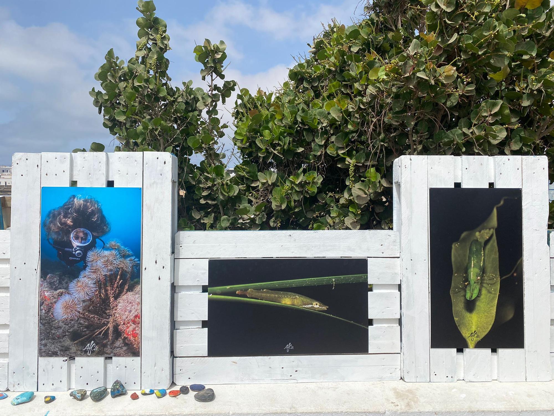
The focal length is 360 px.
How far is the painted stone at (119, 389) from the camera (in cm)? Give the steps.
Opposite edges: (110, 393), (125, 388)
Actual span ≈ 13.2 cm
Apparent span = √((125 - 110)² + (393 - 388)²) = 16 px
Distance from the camera = focal length × actual span / apparent span = 360 × 13.2 / 16 = 297.0 cm
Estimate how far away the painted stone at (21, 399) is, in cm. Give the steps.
Opposite edges: (10, 402), (34, 394)
Actual span ≈ 19.4 cm
Apparent span = √((34 - 10)² + (402 - 394)²) = 25 px
Distance from the camera = focal length × actual span / apparent span = 360 × 19.4 / 25 = 279.4 cm
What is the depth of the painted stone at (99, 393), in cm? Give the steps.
Opposite edges: (89, 396), (107, 389)
Actual span ≈ 14.9 cm
Apparent span = √((107 - 89)² + (396 - 389)²) = 19 px
Distance from the camera = focal length × actual span / apparent span = 360 × 14.9 / 19 = 282.3 cm
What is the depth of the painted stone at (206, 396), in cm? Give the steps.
Opposite edges: (194, 397), (215, 394)
Actual span ≈ 16.5 cm
Apparent span = √((215 - 194)² + (397 - 394)²) = 21 px
Distance from the camera = focal length × actual span / apparent span = 360 × 16.5 / 21 = 282.9 cm
